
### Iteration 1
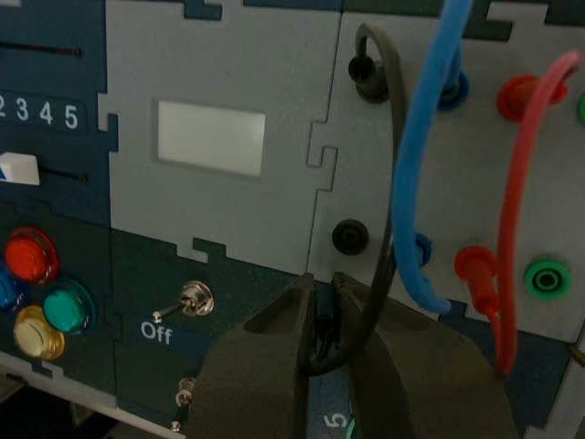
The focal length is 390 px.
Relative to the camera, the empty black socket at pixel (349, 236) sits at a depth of 14.6cm.
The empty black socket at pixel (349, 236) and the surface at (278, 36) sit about 7.7cm from each other.
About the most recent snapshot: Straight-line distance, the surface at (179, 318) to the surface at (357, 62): 14.1cm.
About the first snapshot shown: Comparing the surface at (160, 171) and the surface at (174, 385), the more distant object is the surface at (174, 385).

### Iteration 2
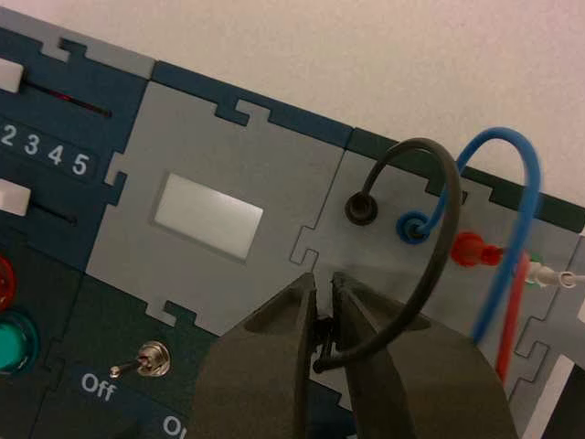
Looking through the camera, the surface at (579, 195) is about 18.2cm away.
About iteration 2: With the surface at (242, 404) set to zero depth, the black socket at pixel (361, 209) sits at 9.1cm.
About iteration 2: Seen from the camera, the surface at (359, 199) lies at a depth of 16.0cm.
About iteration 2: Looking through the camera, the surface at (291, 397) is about 6.8cm away.
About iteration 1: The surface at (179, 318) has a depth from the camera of 18.6cm.
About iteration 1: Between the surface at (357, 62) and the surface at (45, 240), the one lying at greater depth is the surface at (45, 240).
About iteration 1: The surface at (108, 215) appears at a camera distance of 18.4cm.
